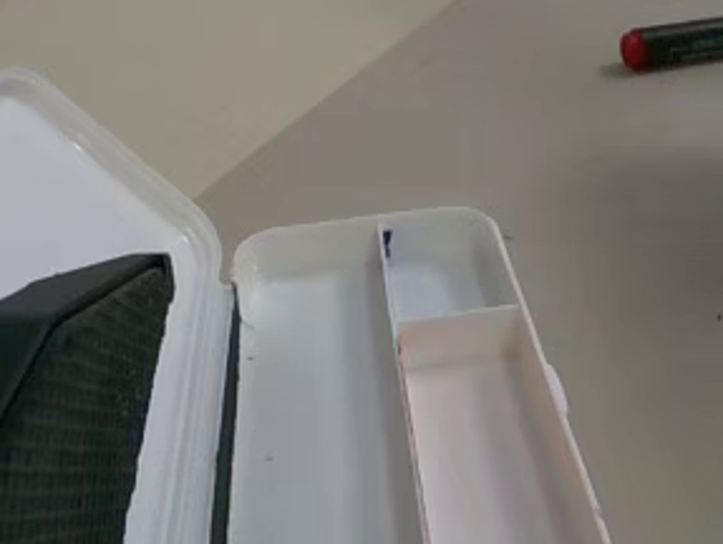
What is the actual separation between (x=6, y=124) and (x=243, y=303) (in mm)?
93

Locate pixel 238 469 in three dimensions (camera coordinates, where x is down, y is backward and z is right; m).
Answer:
(0.050, -0.255, -0.031)

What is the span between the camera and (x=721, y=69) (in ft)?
1.467

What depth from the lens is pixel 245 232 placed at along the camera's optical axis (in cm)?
35.6

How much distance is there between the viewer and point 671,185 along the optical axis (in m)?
0.355

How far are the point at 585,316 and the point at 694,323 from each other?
31mm

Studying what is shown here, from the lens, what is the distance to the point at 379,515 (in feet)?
0.782

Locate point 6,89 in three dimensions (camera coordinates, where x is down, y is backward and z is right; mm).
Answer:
(-48, -263, -92)

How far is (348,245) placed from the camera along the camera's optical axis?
32.8 centimetres

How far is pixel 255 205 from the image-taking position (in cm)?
37.3

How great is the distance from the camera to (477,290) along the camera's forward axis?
308mm

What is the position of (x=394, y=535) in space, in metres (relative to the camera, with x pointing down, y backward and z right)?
(0.061, -0.233, 0.008)

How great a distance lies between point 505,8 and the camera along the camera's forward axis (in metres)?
0.544

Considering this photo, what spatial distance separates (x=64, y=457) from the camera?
76 mm

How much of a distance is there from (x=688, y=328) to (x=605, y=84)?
194 millimetres

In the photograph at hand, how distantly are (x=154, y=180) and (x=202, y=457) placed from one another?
90 millimetres

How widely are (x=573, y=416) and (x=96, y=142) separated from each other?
15.0 cm

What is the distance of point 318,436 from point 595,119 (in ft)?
0.706
